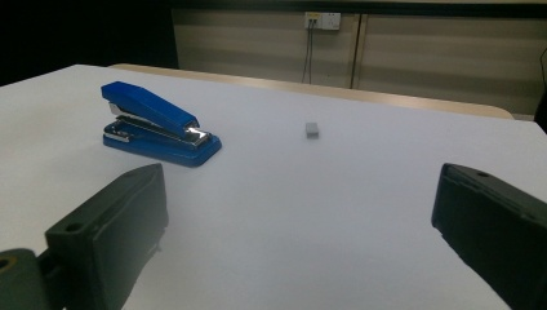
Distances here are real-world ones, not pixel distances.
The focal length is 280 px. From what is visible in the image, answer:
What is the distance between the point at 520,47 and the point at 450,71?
253mm

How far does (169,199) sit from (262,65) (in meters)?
1.413

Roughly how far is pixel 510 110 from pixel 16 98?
1.731 metres

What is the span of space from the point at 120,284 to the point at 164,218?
0.025 metres

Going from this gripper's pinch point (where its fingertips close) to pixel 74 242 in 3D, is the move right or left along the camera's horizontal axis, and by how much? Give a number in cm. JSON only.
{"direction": "left", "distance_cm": 4.8}

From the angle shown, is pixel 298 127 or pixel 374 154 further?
pixel 298 127

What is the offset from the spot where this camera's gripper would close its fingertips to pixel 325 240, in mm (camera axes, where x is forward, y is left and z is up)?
(82, -28, -53)

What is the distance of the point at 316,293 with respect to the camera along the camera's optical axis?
0.163m

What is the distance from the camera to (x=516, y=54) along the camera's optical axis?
3.883ft

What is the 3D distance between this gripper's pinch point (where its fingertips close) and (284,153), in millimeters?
176

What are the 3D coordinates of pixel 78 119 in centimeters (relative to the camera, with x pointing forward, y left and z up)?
(36.6, 25.7, 4.6)

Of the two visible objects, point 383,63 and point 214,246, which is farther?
point 383,63

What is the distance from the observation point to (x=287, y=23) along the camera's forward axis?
1.403m

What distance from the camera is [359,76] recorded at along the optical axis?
1450 mm

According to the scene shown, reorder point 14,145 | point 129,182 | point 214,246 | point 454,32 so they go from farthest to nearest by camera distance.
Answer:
point 454,32 > point 14,145 > point 214,246 > point 129,182

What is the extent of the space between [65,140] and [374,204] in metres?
0.340

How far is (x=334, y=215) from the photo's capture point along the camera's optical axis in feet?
0.703

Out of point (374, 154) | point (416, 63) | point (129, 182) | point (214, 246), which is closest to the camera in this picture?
point (129, 182)

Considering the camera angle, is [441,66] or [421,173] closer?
[421,173]

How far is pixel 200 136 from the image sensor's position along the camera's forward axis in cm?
28.4

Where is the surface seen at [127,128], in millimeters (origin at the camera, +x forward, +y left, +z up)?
(301, 157, 28)

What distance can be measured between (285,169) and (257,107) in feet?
0.481

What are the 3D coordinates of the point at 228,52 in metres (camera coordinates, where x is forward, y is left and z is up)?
(1.565, 0.246, 0.571)

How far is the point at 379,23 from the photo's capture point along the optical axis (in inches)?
51.33

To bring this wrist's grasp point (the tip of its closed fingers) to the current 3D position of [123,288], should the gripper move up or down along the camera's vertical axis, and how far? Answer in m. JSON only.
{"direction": "down", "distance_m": 0.025}

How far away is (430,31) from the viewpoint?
1256 mm

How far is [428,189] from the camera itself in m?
0.235
